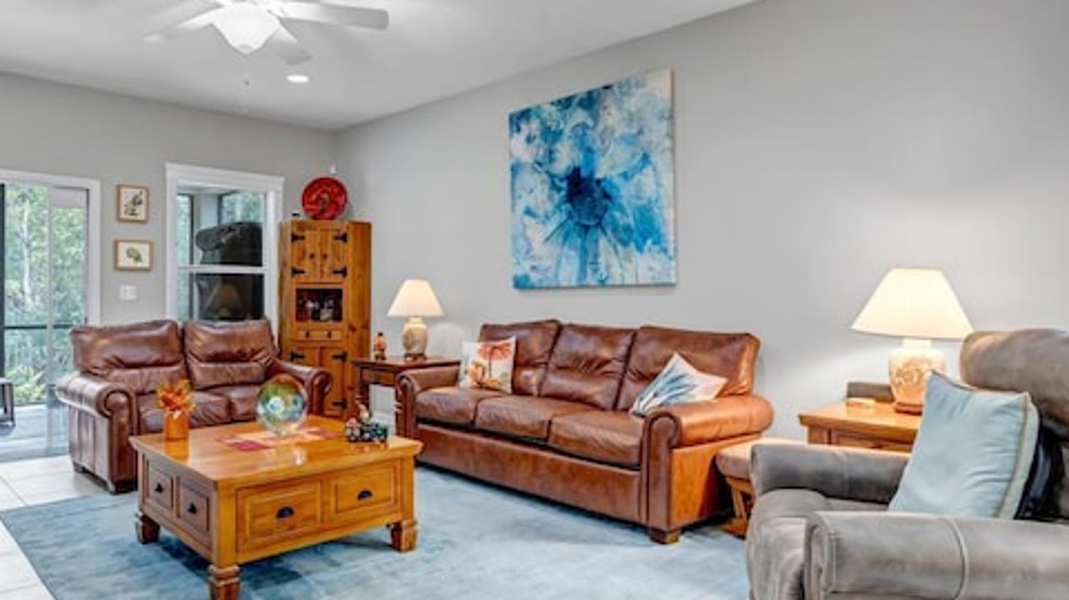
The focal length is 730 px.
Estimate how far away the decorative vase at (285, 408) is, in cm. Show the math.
Edge pixels: (281, 374), (281, 435)
Real size ≈ 28.5 cm
Size in the image = 435 − 374 = 61 px
Distance = focal length × real size ÷ size in the image = 730 × 28.5 ÷ 61 = 341.1 cm
